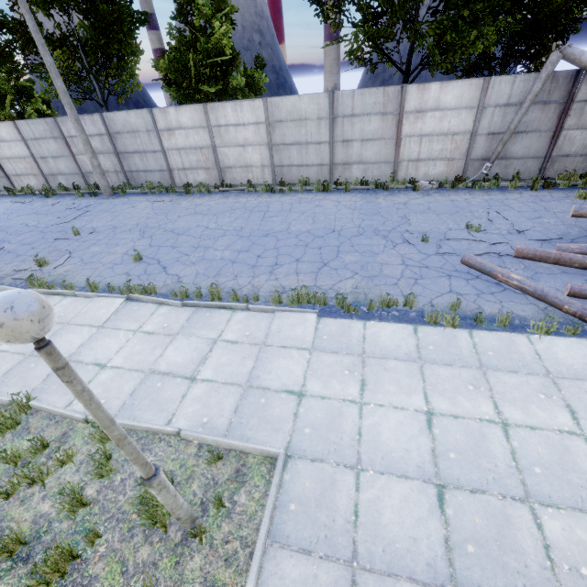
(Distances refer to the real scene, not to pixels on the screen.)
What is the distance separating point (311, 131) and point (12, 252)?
1283cm

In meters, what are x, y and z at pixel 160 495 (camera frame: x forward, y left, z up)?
(2.97, 1.35, -2.05)

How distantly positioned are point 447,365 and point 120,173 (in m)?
18.7

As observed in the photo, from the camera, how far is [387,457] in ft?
13.2

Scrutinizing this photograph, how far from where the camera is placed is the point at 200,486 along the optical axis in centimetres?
394

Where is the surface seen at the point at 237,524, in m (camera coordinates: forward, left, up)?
(3.57, 0.69, -2.80)

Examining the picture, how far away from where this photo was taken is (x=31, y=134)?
643 inches

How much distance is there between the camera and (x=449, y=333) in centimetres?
579

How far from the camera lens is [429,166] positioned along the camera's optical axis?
1302 cm

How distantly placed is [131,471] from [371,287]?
231 inches

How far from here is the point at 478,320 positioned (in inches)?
229

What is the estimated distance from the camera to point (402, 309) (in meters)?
6.48

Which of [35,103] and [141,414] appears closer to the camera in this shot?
[141,414]

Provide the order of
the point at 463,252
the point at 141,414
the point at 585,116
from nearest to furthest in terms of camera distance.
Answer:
the point at 141,414 < the point at 463,252 < the point at 585,116

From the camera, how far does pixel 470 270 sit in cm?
748

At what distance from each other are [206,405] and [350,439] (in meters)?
2.40

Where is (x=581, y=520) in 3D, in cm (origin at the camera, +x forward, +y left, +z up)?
(332, -325, -257)

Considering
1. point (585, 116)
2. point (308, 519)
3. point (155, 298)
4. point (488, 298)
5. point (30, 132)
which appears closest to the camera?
point (308, 519)

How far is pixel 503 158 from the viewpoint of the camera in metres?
12.2

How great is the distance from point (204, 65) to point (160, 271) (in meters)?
11.1

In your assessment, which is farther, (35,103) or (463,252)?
(35,103)

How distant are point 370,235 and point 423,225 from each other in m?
1.85
